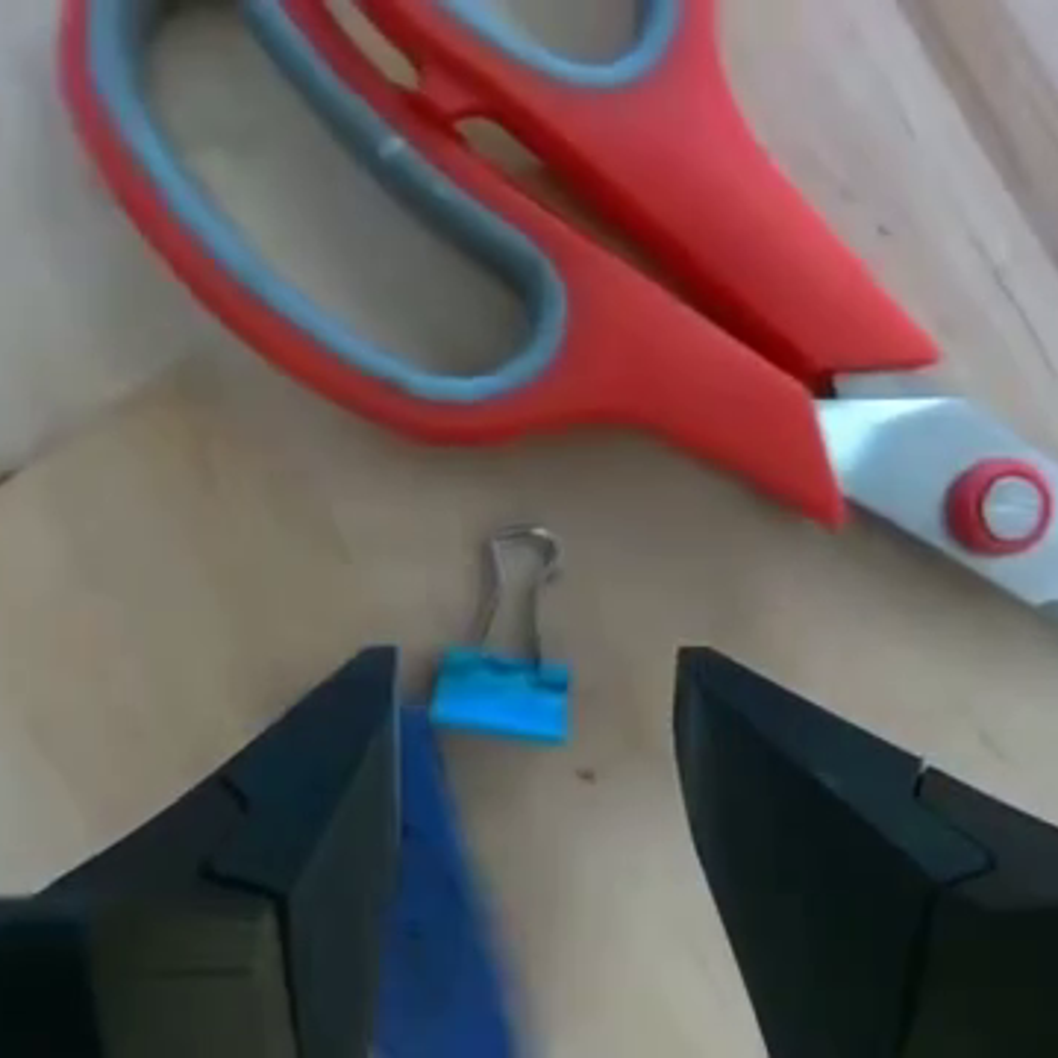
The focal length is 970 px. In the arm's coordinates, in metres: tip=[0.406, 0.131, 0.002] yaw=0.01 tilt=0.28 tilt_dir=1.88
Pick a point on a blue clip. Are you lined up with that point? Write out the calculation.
Blue clip: pixel (498, 697)
Spot straight below the gripper: (564, 692)
Gap right in the picture ≈ -0.007 m
Gap up in the picture ≈ 0.000 m
Picture right, in the arm's axes = (cos(yaw), sin(yaw)) = (cos(0.01), sin(0.01)) = (1.000, 0.010)
Picture up, in the arm's axes = (-sin(yaw), cos(yaw)) = (-0.010, 1.000)
Move = gap right × picture right + gap up × picture up = -0.007 × (1.000, 0.010) + 0.000 × (-0.010, 1.000) = (-0.007, 0.000) m
Goal = tip + move = (0.406, 0.131) + (-0.007, 0.000) = (0.399, 0.131) m
Length of the move = √((-0.007)² + 0.000²) = 0.007 m
Lined up (within 0.02 m)? 0.007 < 0.02, so yes
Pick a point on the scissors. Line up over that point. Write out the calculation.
Scissors: pixel (533, 218)
Spot straight below the gripper: (564, 692)
Gap right in the picture ≈ -0.003 m
Gap up in the picture ≈ 0.051 m
Picture right, in the arm's axes = (cos(yaw), sin(yaw)) = (cos(0.01), sin(0.01)) = (1.000, 0.010)
Picture up, in the arm's axes = (-sin(yaw), cos(yaw)) = (-0.010, 1.000)
Move = gap right × picture right + gap up × picture up = -0.003 × (1.000, 0.010) + 0.051 × (-0.010, 1.000) = (-0.004, 0.051) m
Goal = tip + move = (0.406, 0.131) + (-0.004, 0.051) = (0.402, 0.182) m
Length of the move = √((-0.004)² + 0.051²) = 0.051 m
Lined up before the move (within 0.02 m)? 0.051 ≥ 0.02, so no
